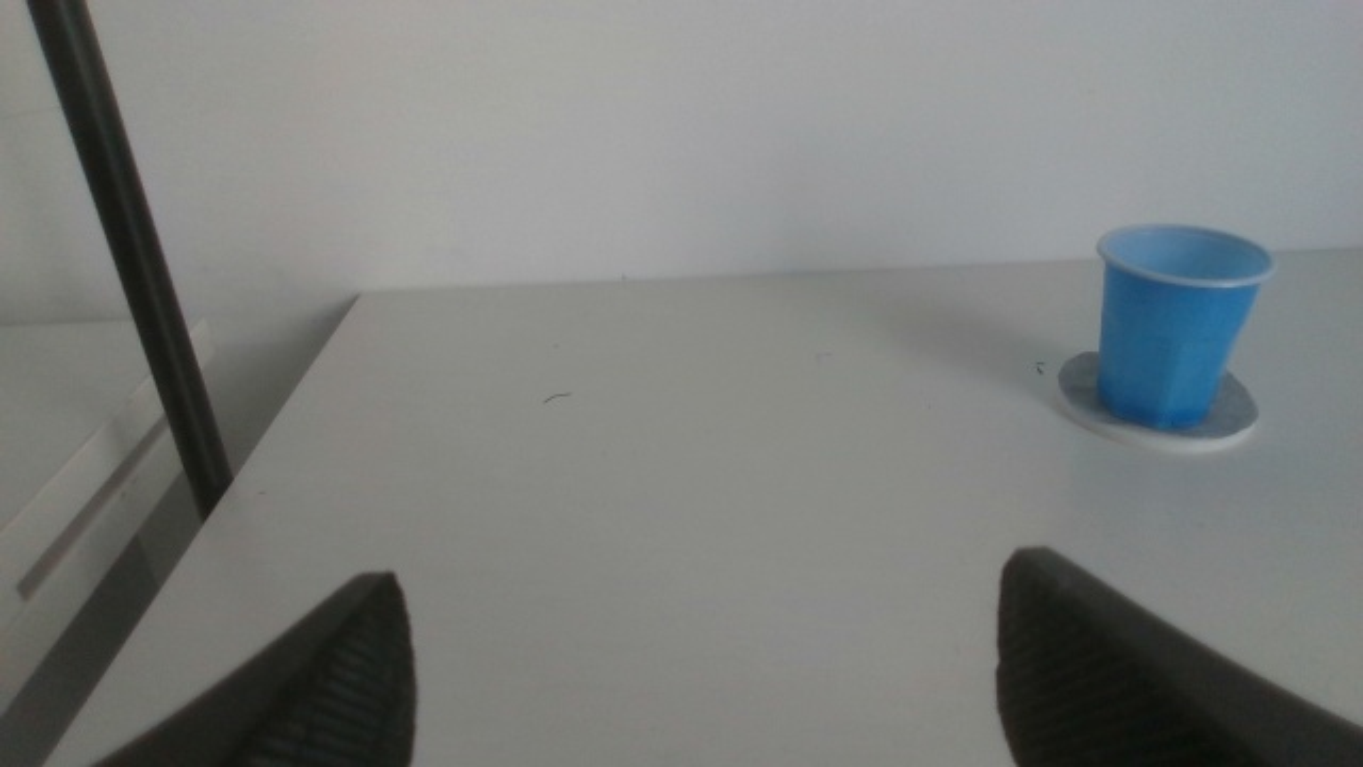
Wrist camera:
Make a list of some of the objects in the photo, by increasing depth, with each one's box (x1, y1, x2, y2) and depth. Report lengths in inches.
blue cup: [1097, 226, 1276, 430]; 16.6 in
black metal pole: [28, 0, 232, 518]; 17.2 in
white round coaster: [1056, 352, 1259, 454]; 18.2 in

